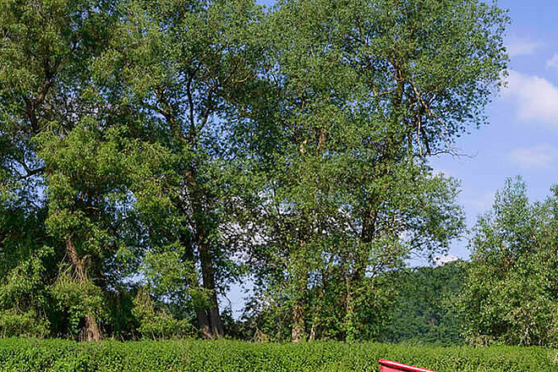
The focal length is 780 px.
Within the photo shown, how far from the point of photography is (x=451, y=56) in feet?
108

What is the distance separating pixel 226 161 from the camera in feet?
110

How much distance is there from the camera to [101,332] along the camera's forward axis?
29.0 meters

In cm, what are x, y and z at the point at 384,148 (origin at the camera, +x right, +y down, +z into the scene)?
(413, -145, 3284)

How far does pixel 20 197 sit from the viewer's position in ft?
96.2

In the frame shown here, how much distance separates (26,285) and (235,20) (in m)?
13.8

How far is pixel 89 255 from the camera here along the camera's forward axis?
29.5 meters

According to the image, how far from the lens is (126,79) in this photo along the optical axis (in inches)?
1172

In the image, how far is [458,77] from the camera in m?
32.7

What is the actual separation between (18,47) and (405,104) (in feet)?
52.2

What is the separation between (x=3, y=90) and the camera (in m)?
28.6

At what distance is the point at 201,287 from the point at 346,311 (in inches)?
225

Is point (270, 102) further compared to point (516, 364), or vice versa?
point (270, 102)

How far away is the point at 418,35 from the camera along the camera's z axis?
34336 mm

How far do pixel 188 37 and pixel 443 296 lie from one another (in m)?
14.7

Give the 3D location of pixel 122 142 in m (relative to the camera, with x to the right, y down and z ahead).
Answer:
(-5.86, -1.64, 29.10)

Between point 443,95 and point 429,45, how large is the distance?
87.7 inches

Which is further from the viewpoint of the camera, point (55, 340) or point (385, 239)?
point (385, 239)

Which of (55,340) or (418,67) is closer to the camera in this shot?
(55,340)

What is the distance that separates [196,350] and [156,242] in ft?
36.1

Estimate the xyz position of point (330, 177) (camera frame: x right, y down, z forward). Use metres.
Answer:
(1.87, -0.29, 30.06)
